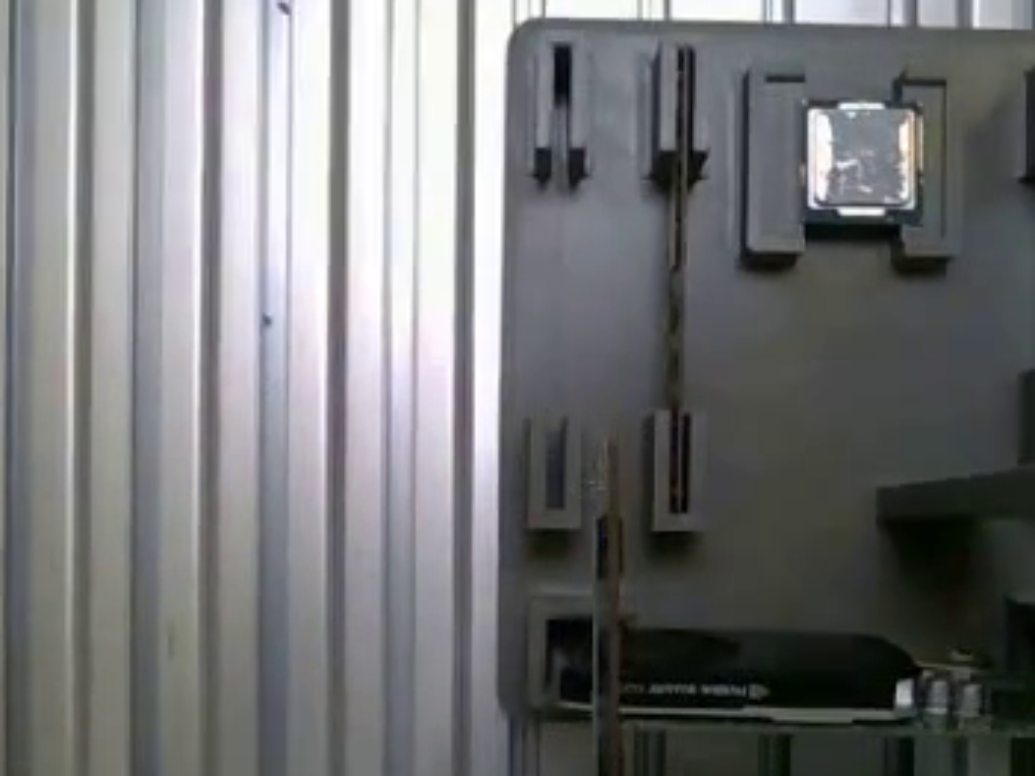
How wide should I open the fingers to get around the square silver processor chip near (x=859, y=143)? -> The square silver processor chip near (x=859, y=143): about 34 millimetres.
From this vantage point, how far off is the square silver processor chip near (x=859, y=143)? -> It's 343 millimetres away.
